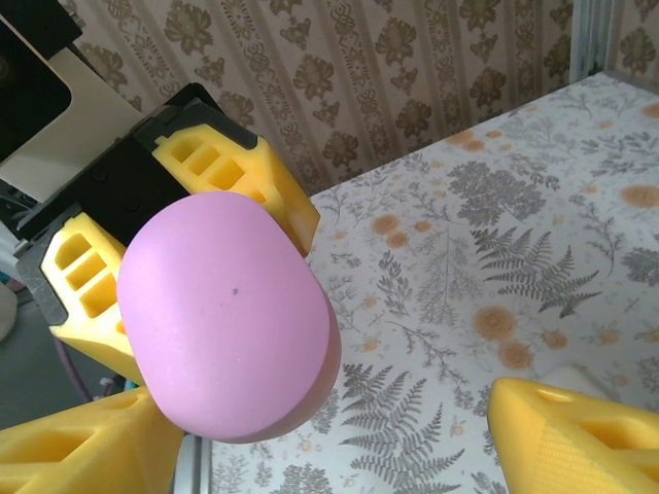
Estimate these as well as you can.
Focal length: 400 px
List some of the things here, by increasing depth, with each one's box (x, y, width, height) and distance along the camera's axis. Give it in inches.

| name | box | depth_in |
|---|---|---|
| white object | [0, 49, 142, 153] | 5.8 |
| white object | [171, 434, 41, 60] | 15.9 |
| white object | [569, 0, 47, 83] | 25.8 |
| white object | [0, 283, 18, 59] | 28.4 |

